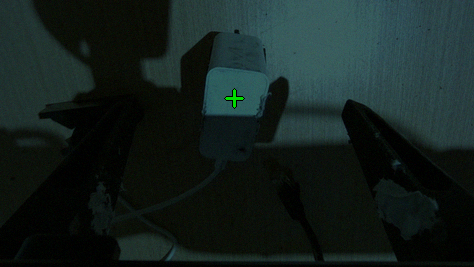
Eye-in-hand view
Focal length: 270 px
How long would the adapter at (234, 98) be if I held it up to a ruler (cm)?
approximately 7.4 cm

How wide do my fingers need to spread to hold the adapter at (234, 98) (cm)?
approximately 3.0 cm

